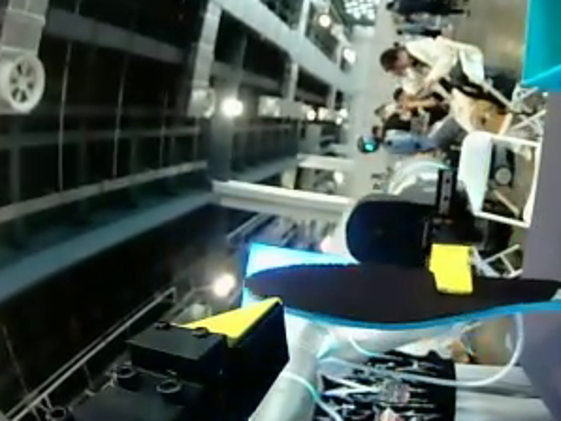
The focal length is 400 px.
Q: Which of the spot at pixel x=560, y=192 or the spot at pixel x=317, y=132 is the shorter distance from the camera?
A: The spot at pixel x=560, y=192.
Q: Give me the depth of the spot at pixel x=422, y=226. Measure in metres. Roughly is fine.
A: Approx. 0.3 m.
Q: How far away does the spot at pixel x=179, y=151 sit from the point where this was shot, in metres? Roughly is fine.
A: Approx. 7.0 m.
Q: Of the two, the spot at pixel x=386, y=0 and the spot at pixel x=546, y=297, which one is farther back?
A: The spot at pixel x=386, y=0.
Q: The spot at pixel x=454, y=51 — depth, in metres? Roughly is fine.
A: Approx. 2.4 m.
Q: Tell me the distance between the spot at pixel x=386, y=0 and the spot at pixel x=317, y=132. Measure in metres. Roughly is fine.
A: Approx. 3.0 m.
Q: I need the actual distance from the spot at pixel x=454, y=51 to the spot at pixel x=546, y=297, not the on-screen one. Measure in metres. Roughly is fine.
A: Approx. 2.7 m.
